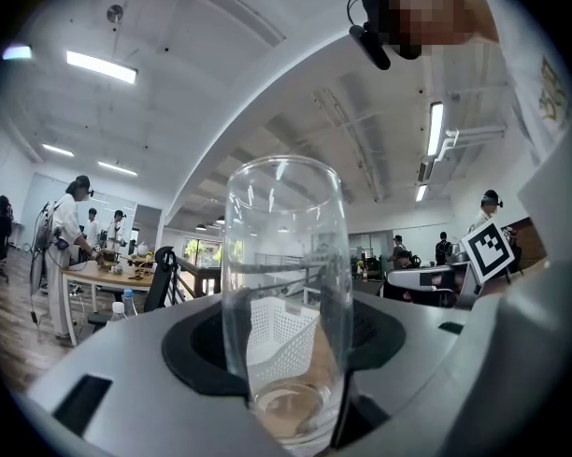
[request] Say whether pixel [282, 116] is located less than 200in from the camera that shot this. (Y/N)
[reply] Y
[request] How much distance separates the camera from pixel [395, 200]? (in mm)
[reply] 4894mm
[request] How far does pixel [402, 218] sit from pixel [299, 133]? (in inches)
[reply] 200.5in
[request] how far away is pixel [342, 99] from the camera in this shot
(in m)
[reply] 1.658m
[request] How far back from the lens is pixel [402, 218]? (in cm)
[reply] 470.8cm
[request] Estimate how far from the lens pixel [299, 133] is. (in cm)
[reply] 263.4cm
